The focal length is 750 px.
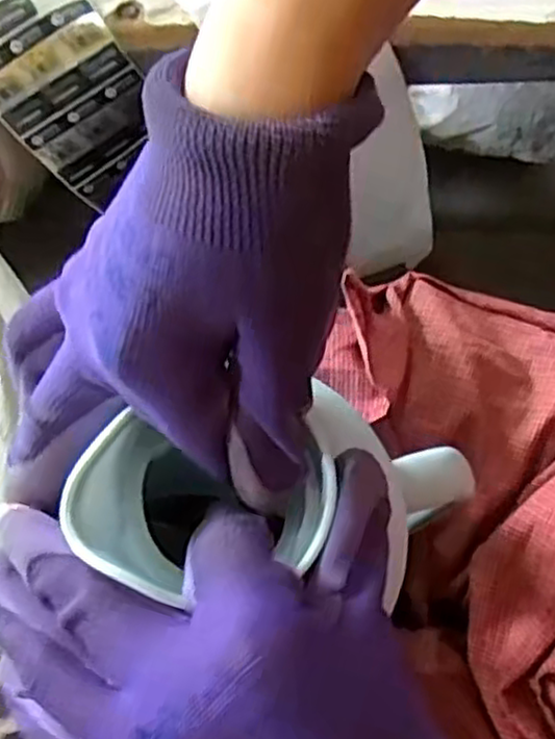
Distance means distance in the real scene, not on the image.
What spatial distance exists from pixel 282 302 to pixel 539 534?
282mm

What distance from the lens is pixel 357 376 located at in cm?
44.5

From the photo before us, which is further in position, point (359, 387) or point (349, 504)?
point (359, 387)

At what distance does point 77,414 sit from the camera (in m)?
0.240

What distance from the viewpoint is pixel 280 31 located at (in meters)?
0.182

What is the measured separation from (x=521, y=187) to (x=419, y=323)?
0.757 m

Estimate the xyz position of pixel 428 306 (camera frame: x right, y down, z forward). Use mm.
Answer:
(100, -41, 496)

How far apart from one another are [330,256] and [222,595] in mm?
99

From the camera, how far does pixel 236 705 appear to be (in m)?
0.185

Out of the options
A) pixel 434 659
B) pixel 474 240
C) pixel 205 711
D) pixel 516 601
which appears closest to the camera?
pixel 205 711

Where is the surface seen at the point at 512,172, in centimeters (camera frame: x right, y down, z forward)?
(35.4, -29.5, 113.2)

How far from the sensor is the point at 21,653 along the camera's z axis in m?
0.226

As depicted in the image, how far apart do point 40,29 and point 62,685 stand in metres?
0.438

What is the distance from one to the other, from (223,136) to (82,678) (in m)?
0.156

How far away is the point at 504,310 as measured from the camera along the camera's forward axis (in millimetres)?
510

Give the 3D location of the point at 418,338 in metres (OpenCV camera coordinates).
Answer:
(0.088, -0.019, 0.468)

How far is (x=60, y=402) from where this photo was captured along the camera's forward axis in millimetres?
240

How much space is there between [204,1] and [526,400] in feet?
1.098

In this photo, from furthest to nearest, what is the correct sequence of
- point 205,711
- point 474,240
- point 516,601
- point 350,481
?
1. point 474,240
2. point 516,601
3. point 350,481
4. point 205,711

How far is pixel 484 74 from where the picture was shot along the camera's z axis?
1.715 ft

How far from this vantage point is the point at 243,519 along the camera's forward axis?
0.751 feet

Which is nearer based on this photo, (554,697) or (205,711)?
(205,711)

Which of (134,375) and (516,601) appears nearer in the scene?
(134,375)
